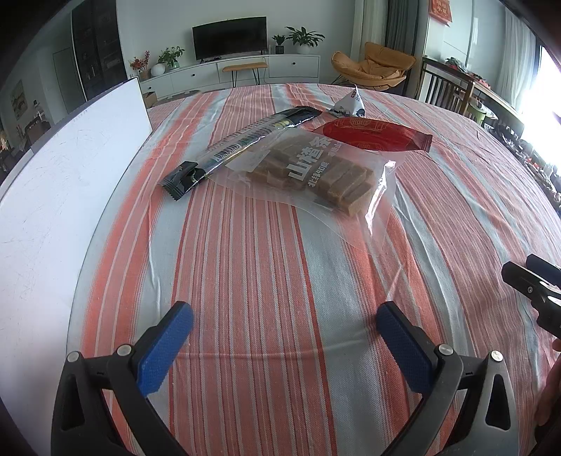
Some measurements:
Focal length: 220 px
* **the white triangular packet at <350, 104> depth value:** 9.7 inches
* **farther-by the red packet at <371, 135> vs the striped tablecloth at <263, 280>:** 1.5 inches
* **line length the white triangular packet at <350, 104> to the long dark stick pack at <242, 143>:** 6.6 inches
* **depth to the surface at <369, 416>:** 3.0 inches
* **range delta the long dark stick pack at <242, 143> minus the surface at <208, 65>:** -62.1 inches
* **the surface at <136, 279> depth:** 4.9 inches
